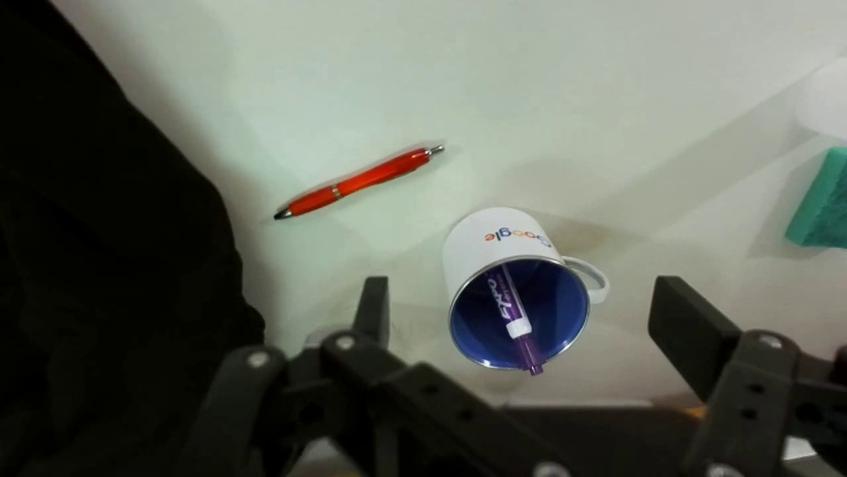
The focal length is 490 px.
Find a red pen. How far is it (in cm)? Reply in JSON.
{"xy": [395, 167], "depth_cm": 35.1}
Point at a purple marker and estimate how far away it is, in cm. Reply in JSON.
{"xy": [495, 282], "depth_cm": 36.8}
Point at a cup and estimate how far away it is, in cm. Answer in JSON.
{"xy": [498, 237], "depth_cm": 33.6}
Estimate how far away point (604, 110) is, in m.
0.355
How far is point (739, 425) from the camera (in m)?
0.081
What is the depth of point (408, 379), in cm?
9.4
